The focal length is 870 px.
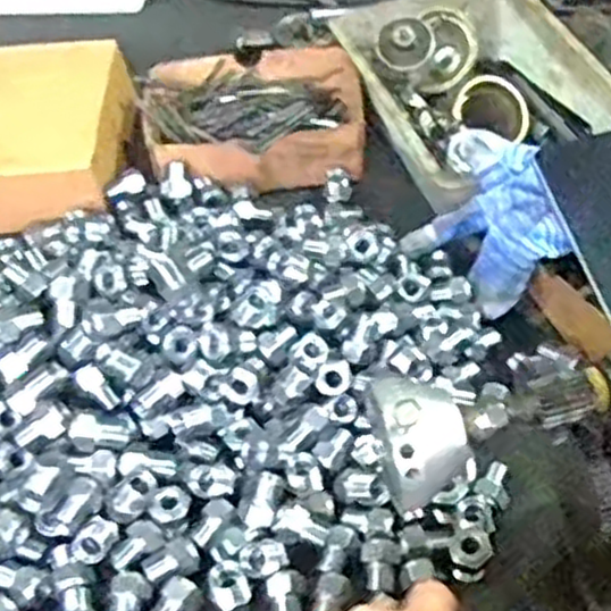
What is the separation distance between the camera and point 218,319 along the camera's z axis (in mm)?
546

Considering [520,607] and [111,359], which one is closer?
[520,607]

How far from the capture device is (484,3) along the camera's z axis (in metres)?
0.790

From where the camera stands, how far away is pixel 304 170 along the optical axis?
688 millimetres

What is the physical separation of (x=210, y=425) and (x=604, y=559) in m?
0.239

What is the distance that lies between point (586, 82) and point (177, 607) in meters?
0.509

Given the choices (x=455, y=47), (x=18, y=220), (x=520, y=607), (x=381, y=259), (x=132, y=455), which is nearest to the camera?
(x=520, y=607)

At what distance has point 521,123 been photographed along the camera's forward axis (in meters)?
0.696

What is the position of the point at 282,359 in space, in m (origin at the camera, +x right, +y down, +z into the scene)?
(-0.014, 0.035, 0.549)

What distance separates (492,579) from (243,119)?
432 millimetres

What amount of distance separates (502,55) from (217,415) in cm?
46.6

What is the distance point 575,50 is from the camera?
706mm

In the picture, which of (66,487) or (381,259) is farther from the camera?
(381,259)

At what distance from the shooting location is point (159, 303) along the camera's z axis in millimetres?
530

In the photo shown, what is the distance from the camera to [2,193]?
67.9 cm

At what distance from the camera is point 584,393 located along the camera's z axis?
0.339 m

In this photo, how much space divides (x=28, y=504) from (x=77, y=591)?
2.13 inches

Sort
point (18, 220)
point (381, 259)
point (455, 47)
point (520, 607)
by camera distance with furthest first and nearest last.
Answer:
point (455, 47) > point (18, 220) > point (381, 259) > point (520, 607)

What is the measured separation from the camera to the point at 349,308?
1.860 feet

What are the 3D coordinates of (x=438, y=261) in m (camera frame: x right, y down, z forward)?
(0.096, -0.031, 0.624)

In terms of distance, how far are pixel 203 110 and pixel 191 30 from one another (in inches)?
8.84

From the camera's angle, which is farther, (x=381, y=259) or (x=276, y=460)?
(x=381, y=259)

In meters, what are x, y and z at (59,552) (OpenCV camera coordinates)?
(-0.137, 0.138, 0.484)
